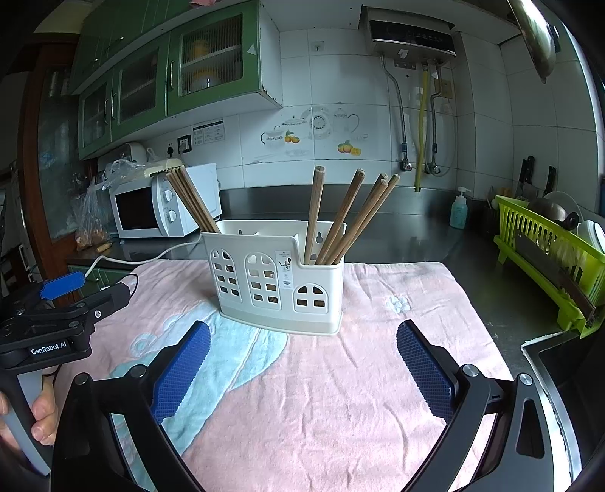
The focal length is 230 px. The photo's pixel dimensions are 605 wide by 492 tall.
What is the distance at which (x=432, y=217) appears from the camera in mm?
895

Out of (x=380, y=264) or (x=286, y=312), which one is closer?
(x=286, y=312)

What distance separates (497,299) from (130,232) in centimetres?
125.1

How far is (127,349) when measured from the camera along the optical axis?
0.880 feet

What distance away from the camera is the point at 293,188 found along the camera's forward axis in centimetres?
98.4

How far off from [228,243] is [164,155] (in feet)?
3.557

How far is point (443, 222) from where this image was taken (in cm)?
82.8

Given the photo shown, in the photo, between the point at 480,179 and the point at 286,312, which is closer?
the point at 286,312

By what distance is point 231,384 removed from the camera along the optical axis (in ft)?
0.774

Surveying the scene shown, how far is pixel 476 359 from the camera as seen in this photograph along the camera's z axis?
0.730 ft

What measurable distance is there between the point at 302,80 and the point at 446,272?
916 mm

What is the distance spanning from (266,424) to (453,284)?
1.328ft

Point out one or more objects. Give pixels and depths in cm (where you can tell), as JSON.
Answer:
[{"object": "cream utensil holder", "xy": [280, 280], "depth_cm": 28.8}, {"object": "green dish rack", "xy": [552, 257]}, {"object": "white microwave", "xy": [166, 204], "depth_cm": 71.1}, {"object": "soap bottle", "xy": [459, 210], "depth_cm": 73.4}]

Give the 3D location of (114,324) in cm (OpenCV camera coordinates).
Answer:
(-34.9, 12.4, 31.7)

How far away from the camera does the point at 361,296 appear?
0.387 meters

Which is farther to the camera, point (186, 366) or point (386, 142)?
point (386, 142)

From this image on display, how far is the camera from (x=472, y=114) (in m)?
0.603

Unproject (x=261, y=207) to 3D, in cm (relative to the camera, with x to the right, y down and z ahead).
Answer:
(-18.4, -22.5, 103.5)
